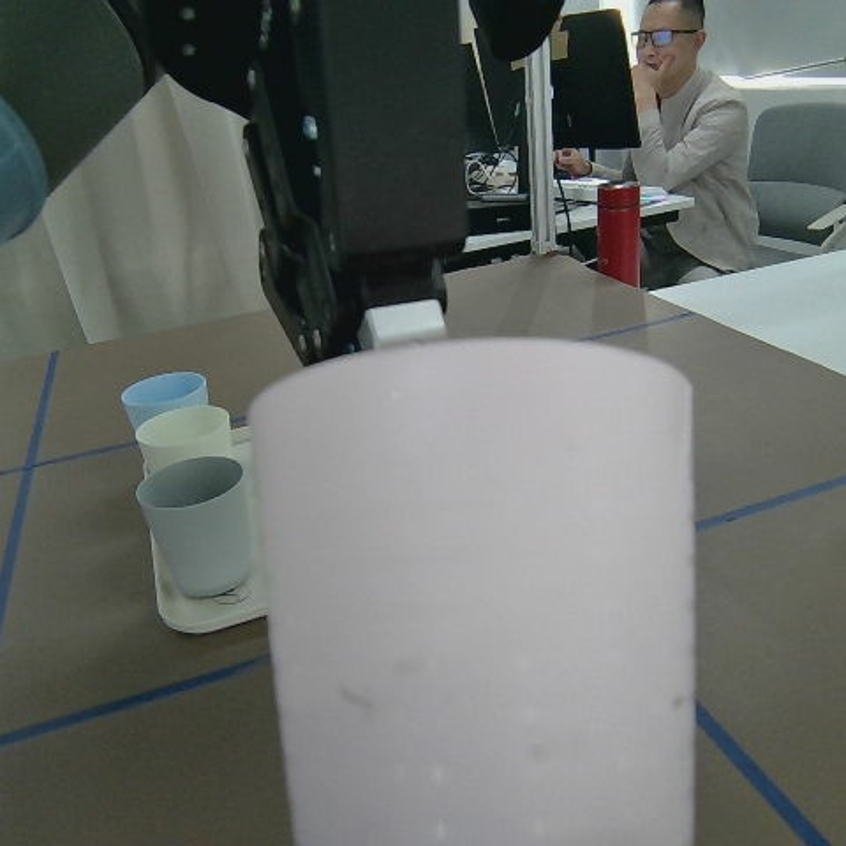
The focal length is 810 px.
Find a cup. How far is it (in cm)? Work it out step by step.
Pixel: (214, 506)
Edges: (180, 462), (233, 587)
Apparent size = √((233 − 180)² + (587 − 462)²) = 136 px
Real size ≈ 10.0 cm
Distance from the camera = focal length × real size ÷ apparent size = 810 × 10.0 ÷ 136 = 59.6 cm
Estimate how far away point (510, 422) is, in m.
0.120
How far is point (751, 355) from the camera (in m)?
0.899
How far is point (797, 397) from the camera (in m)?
0.792
